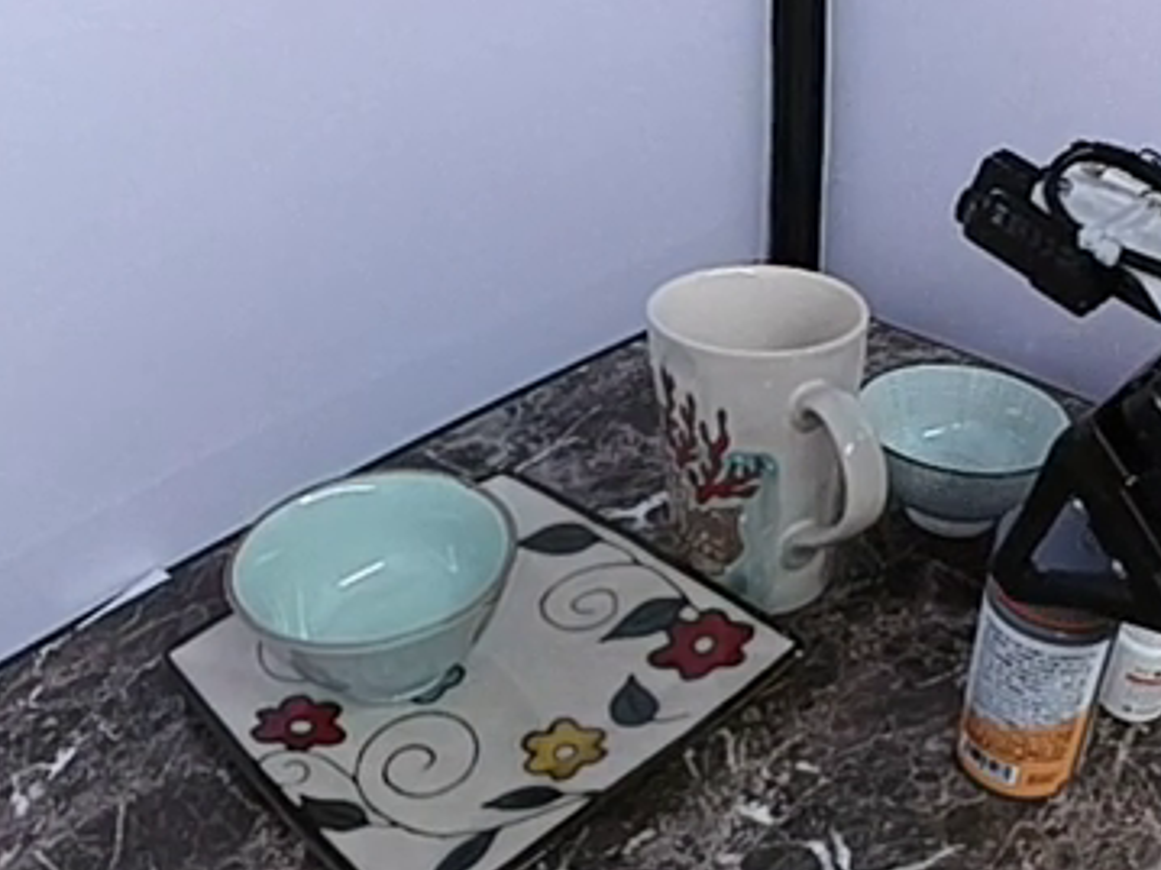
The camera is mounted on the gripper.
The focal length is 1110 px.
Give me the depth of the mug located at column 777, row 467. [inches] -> 17.7 inches.
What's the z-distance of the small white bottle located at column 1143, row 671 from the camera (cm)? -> 42.4 centimeters.
